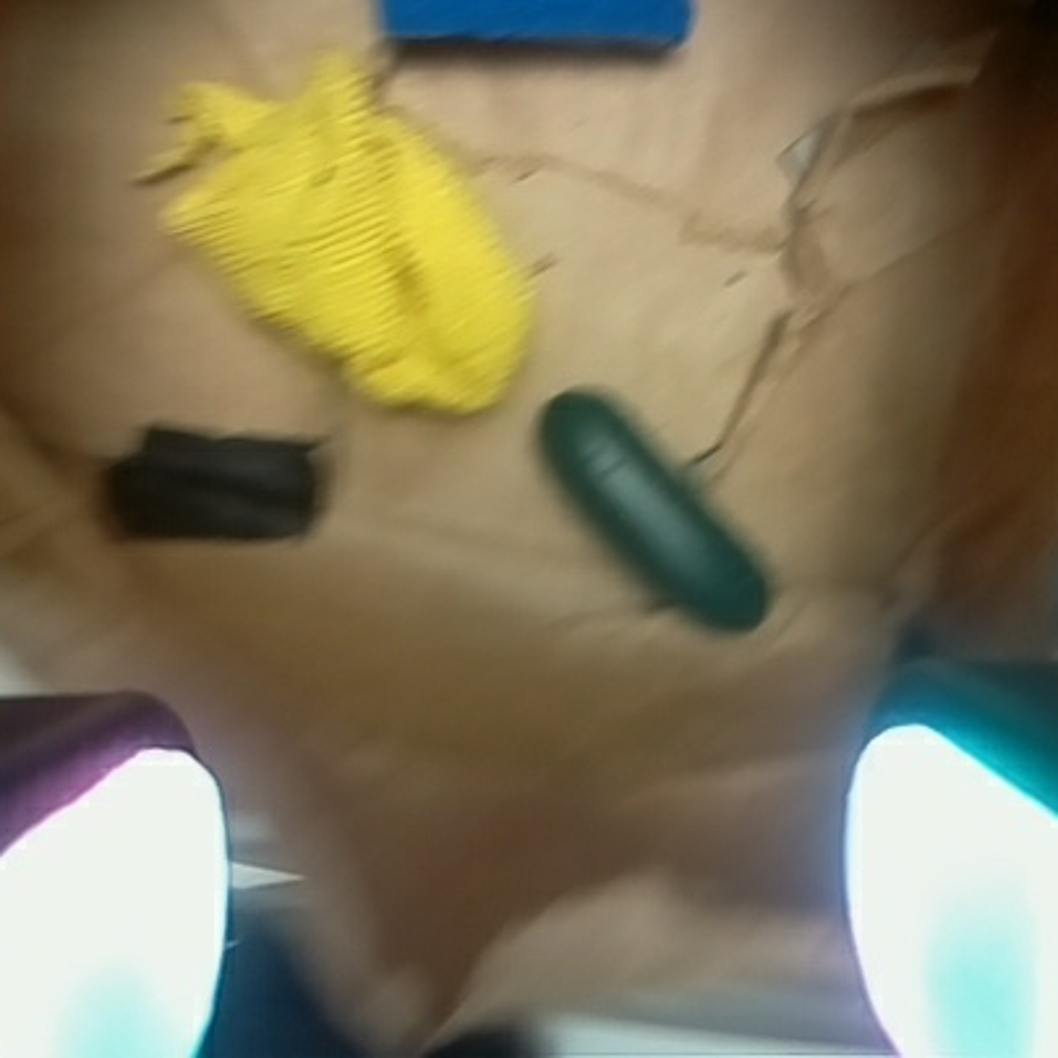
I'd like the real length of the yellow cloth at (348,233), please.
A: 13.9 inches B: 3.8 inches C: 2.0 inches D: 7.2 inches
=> B
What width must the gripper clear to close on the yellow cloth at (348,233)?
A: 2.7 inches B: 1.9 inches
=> B
